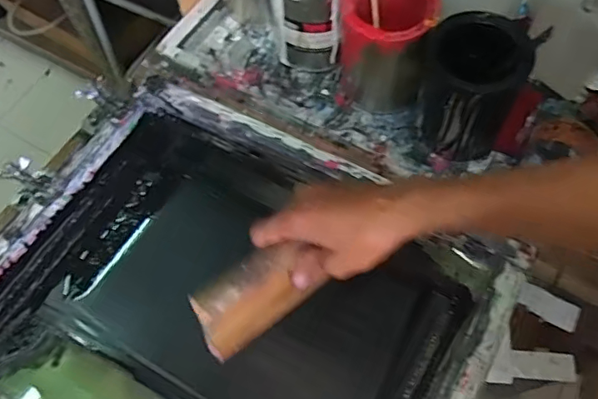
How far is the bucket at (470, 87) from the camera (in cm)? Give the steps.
Edges: (475, 11), (475, 161)
True span: about 17.4 cm
Span in pixels = 161 - 11 = 150 px
Focal length: about 520 px
Distance = focal length * true span / span in pixels = 520 * 17.4 / 150 = 60.3 cm
